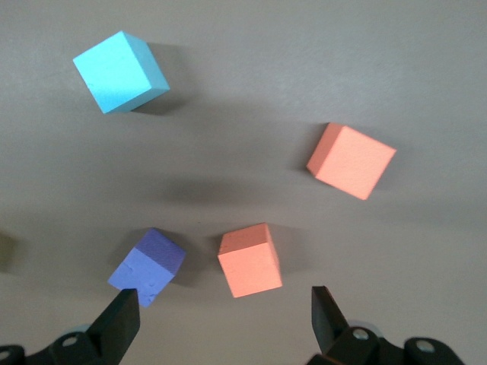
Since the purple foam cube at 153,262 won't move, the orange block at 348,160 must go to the left in the image to meet it.
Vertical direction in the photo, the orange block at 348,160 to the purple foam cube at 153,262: down.
